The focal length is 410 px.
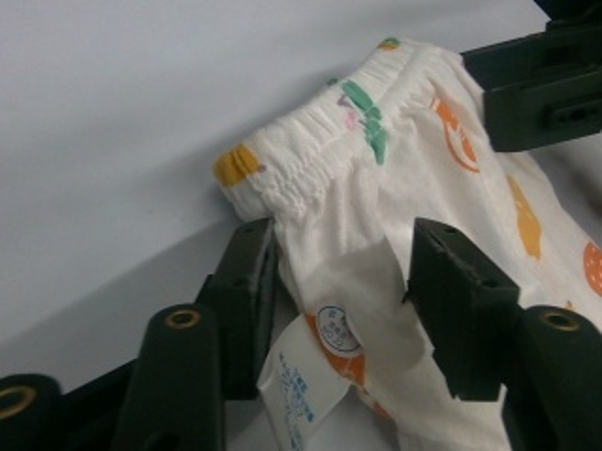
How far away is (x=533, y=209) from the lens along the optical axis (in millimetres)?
166

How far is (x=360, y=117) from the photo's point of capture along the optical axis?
97mm

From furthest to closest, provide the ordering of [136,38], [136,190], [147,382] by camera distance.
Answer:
[136,38]
[136,190]
[147,382]

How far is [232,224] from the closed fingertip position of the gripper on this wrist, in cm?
3.3

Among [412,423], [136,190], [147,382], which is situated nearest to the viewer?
[147,382]

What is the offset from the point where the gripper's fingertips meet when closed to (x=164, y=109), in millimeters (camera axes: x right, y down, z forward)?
(-54, -44, 15)

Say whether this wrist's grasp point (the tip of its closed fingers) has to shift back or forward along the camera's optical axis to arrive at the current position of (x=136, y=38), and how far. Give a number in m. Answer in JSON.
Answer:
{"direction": "forward", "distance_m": 0.023}

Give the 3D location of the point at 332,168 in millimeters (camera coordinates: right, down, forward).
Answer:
(7, -13, 91)

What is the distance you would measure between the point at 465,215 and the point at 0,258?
0.376ft

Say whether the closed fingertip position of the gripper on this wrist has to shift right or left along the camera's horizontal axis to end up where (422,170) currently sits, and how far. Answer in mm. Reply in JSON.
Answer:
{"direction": "right", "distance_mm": 19}

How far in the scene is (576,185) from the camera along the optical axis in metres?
0.23

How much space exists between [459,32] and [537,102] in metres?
0.13

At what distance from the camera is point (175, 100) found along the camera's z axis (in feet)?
0.43

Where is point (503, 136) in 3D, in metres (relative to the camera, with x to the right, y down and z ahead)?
(0.077, -0.034, 0.154)

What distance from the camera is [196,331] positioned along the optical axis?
0.199ft

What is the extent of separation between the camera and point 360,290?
0.09m

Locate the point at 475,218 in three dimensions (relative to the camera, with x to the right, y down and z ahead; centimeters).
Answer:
(4.9, -0.2, 11.4)

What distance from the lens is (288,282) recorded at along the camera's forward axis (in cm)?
8.8

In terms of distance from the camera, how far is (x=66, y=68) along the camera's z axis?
0.12 meters

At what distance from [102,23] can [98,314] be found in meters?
0.10

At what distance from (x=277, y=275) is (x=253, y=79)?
0.09 meters

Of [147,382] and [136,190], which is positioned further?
[136,190]

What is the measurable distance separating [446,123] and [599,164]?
203mm

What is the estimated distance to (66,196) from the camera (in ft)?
0.34

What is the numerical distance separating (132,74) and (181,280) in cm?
7.0

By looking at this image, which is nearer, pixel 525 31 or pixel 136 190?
pixel 136 190

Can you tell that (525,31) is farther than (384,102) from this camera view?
Yes
